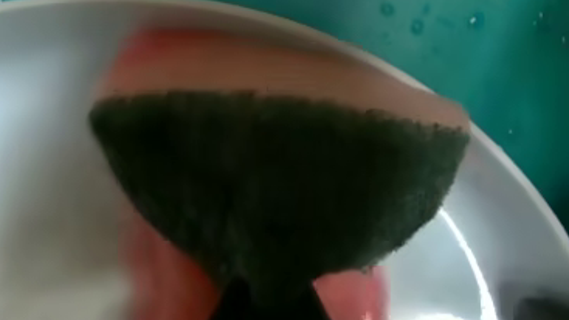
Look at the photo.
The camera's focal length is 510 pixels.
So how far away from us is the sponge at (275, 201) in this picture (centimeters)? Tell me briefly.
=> 7.8 cm, roughly.
